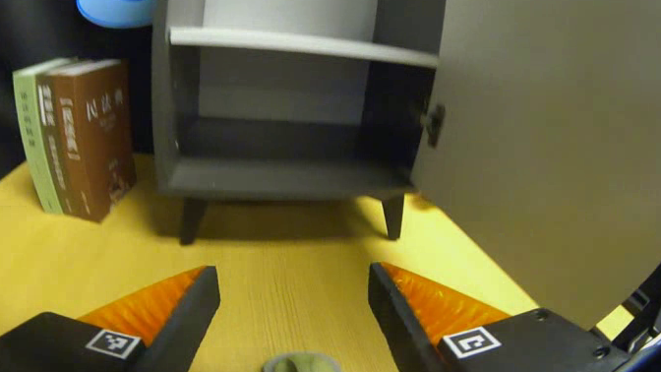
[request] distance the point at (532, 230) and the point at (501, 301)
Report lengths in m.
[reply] approximately 0.225 m
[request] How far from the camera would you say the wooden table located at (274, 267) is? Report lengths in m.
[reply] approximately 0.426 m
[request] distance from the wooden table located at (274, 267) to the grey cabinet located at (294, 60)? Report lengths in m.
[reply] approximately 0.417 m
